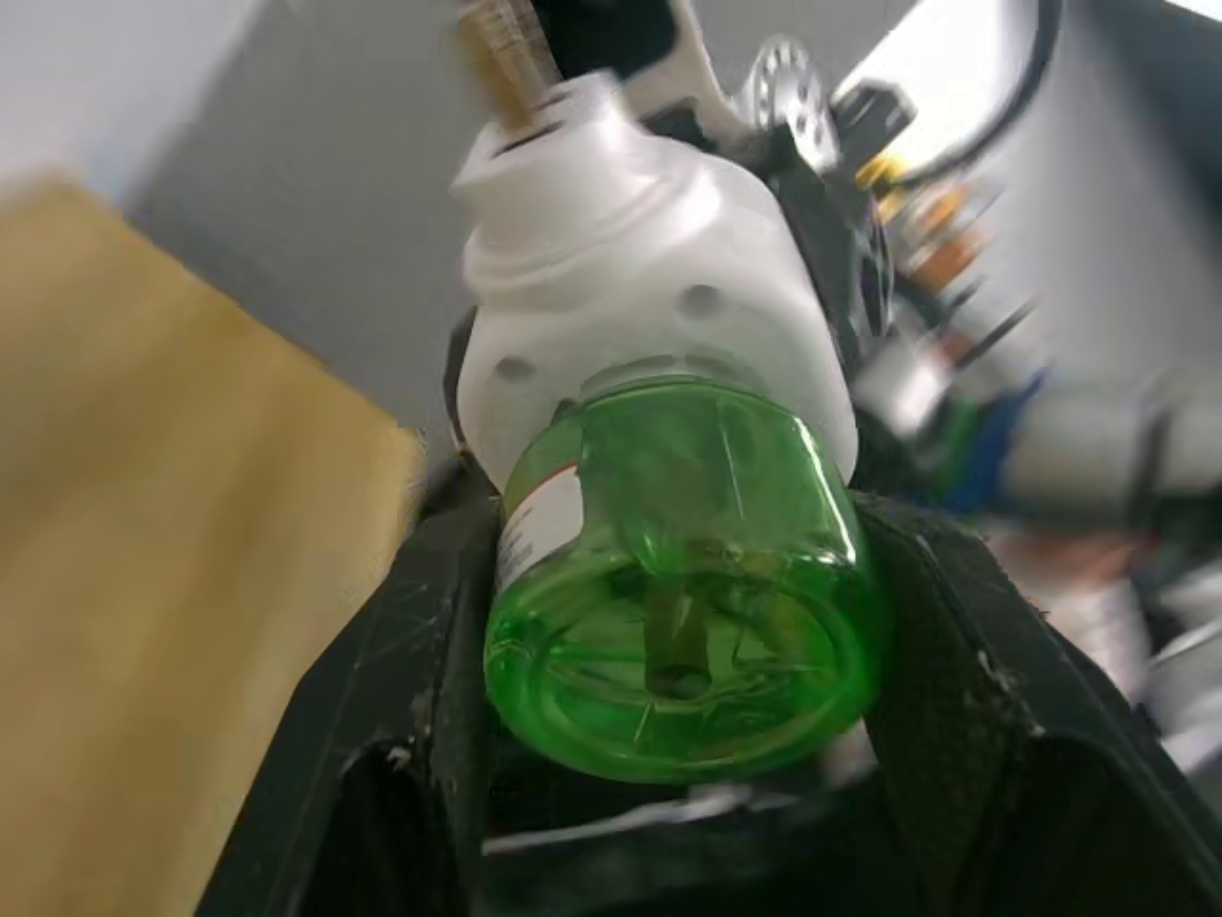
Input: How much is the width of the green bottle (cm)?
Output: 3.9
